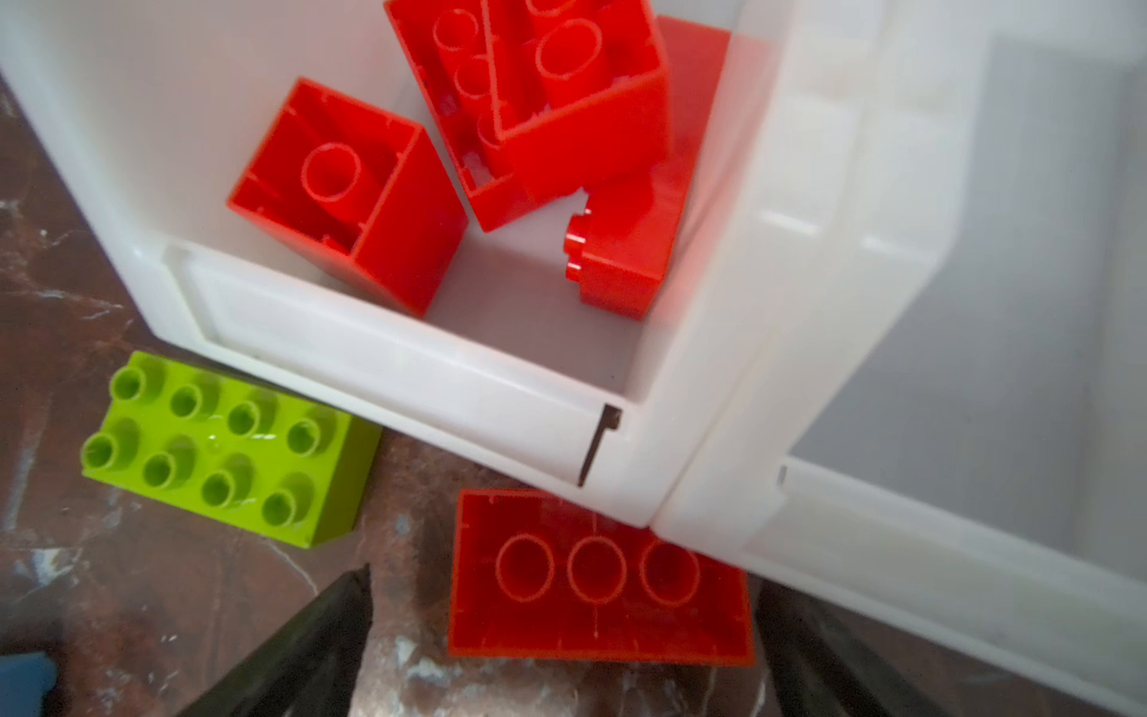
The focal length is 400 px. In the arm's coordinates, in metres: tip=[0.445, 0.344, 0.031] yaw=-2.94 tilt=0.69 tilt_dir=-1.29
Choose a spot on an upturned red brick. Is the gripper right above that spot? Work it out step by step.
Upturned red brick: pixel (599, 577)
Going straight down, the gripper lands at: (553, 592)
Offset right in the picture ≈ 0.011 m
Offset up in the picture ≈ 0.005 m
Picture right, in the arm's axes = (cos(yaw), sin(yaw)) = (cos(-2.94), sin(-2.94)) = (-0.980, -0.200)
Picture up, in the arm's axes = (-sin(yaw), cos(yaw)) = (0.200, -0.980)
Move = offset right · picture right + offset up · picture up = 0.011 · (-0.980, -0.200) + 0.005 · (0.200, -0.980) = (-0.010, -0.007) m
New position = tip + move = (0.445, 0.344) + (-0.010, -0.007) = (0.435, 0.337) m
Length of the move = √((-0.010)² + (-0.007)²) = 0.012 m
Lined up (within 0.02 m)? 0.012 < 0.02, so yes
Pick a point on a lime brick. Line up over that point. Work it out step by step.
Lime brick: pixel (229, 447)
Going straight down, the gripper lands at: (553, 592)
Offset right in the picture ≈ -0.080 m
Offset up in the picture ≈ 0.032 m
Picture right, in the arm's axes = (cos(yaw), sin(yaw)) = (cos(-2.94), sin(-2.94)) = (-0.980, -0.200)
Picture up, in the arm's axes = (-sin(yaw), cos(yaw)) = (0.200, -0.980)
Move = offset right · picture right + offset up · picture up = -0.080 · (-0.980, -0.200) + 0.032 · (0.200, -0.980) = (0.085, -0.015) m
New position = tip + move = (0.445, 0.344) + (0.085, -0.015) = (0.530, 0.329) m
Length of the move = √(0.085² + (-0.015)²) = 0.086 m
Already lined up (within 0.02 m)? 0.086 ≥ 0.02, so no
